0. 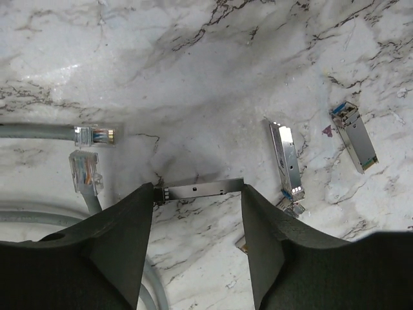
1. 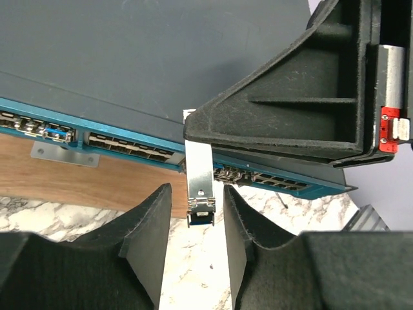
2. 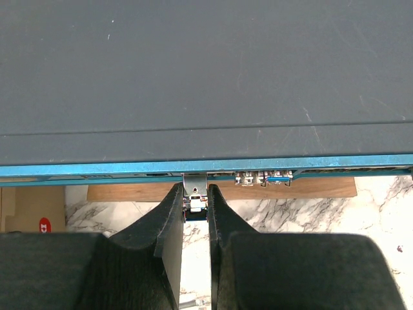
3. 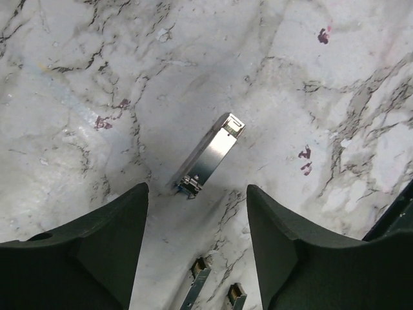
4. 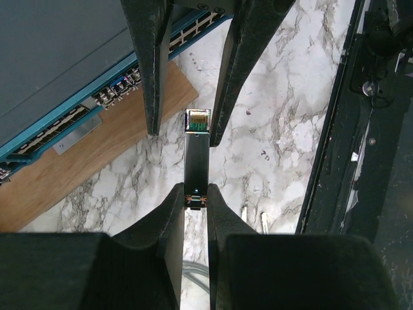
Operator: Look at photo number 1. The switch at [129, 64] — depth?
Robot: The camera is 0.179 m from the switch at [129, 64].
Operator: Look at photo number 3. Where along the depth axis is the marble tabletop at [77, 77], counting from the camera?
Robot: Looks like 0.139 m.
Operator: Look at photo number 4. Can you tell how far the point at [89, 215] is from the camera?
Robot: Maybe 0.466 m.
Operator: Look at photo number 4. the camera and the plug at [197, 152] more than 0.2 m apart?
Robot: No
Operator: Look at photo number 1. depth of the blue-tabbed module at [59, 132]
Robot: Close to 0.147 m.
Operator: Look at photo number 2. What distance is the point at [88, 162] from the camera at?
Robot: Estimated at 0.118 m.
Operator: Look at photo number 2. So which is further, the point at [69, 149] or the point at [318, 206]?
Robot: The point at [318, 206], I'd say.
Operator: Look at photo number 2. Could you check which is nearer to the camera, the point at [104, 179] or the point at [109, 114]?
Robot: the point at [109, 114]
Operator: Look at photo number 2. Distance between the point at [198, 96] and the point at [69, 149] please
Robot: About 0.067 m.
